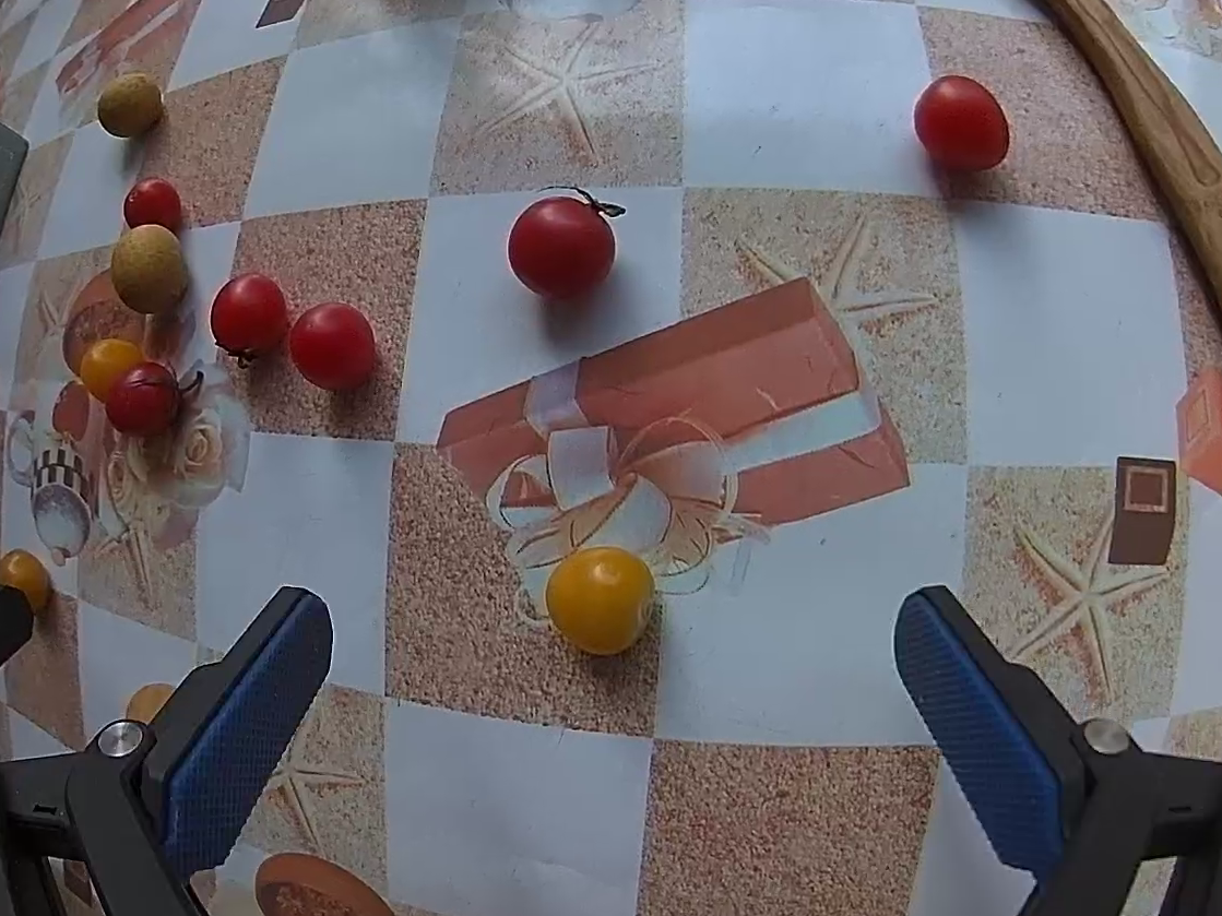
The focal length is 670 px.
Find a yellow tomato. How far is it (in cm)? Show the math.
Location: (600, 591)
Opposite edges: (546, 601), (653, 601)
Size in the image = 653 - 546 = 107 px
Physical size ~ 2.1 cm
Depth = focal length * physical size / size in the image = 670 * 2.1 / 107 = 13.1 cm
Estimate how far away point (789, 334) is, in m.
0.144
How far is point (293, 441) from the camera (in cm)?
16.2
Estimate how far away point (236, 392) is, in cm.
16.8
